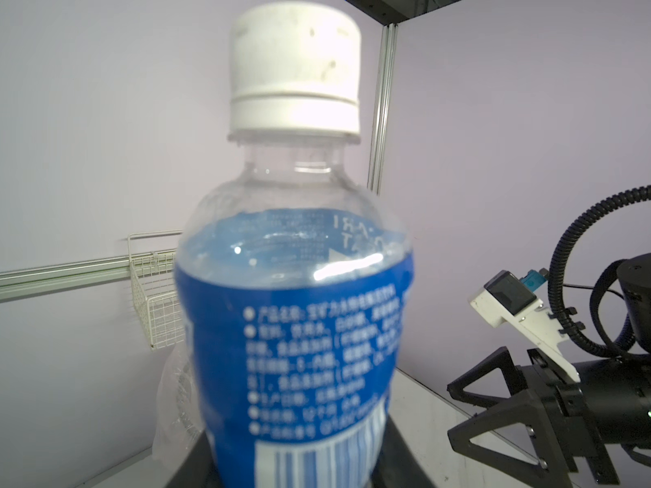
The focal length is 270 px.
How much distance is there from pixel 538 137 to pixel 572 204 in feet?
0.486

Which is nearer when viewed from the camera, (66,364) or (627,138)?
(66,364)

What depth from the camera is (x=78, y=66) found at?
1.217 ft

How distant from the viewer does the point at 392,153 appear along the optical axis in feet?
2.859

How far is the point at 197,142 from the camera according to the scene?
50.9cm

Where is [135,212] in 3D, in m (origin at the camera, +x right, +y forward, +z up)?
(-0.341, 0.462, 0.054)

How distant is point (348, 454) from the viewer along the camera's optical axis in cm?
5.4

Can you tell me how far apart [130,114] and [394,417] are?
83.6 centimetres

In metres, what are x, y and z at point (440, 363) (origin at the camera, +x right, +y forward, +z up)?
(0.339, 0.857, -0.333)

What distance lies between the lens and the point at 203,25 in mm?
471

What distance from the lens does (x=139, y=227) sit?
0.473 metres

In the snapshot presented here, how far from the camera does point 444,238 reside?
797 millimetres

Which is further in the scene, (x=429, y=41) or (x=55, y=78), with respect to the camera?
(x=429, y=41)

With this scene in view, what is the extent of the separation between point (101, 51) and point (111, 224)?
0.252 m

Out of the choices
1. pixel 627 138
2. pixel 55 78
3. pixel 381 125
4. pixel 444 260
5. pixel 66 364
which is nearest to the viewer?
pixel 55 78

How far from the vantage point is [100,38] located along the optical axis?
381 millimetres

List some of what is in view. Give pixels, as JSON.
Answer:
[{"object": "blue-labelled bottle", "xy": [295, 337]}]

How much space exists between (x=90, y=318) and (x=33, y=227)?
168 millimetres
